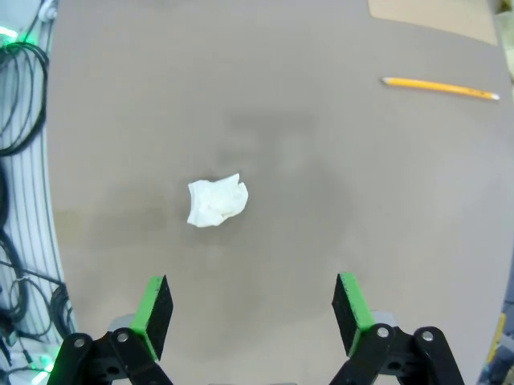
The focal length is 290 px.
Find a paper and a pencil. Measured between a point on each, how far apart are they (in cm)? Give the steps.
Paper: pixel (217, 200), depth: about 25.2 cm
Pencil: pixel (400, 82), depth: about 26.4 cm
Gap across the image: about 22.2 cm
Depth gap = 26.4 - 25.2 = 1.2 cm
Straight-line distance = sqrt(gap across the image^2 + depth gap^2) = sqrt(22.2^2 + 1.2^2) = 22.2 cm
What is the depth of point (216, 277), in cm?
29.0
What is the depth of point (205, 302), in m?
0.29
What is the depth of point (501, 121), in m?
0.27
